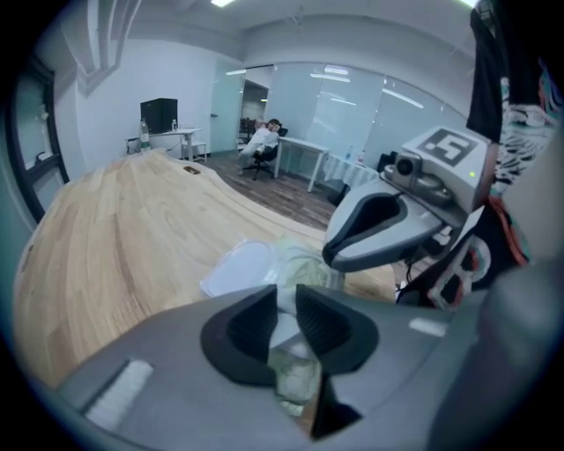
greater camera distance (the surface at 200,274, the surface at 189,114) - the surface at 189,114
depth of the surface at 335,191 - 2.51 metres
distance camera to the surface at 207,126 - 2.46 metres
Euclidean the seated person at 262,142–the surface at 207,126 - 1.70 metres
